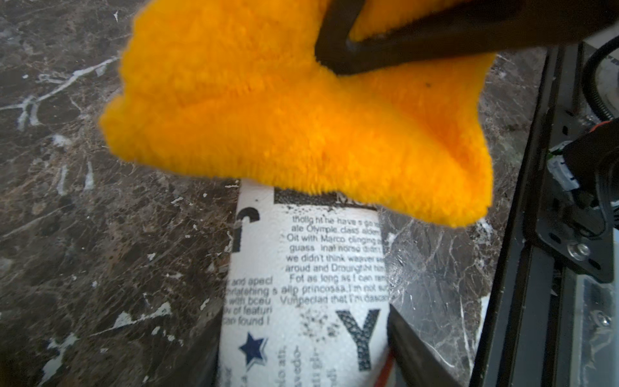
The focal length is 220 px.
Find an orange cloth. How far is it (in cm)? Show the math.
Pixel: (230, 105)
Edge pixels: (121, 61), (481, 130)
Size in the image = √((481 - 121)² + (130 - 61)²) = 367 px
Real size ≈ 10.5 cm
Depth = focal length · real size / size in the image = 220 · 10.5 / 367 = 6.3 cm
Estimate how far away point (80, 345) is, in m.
0.126
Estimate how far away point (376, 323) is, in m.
0.072
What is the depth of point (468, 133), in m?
0.070
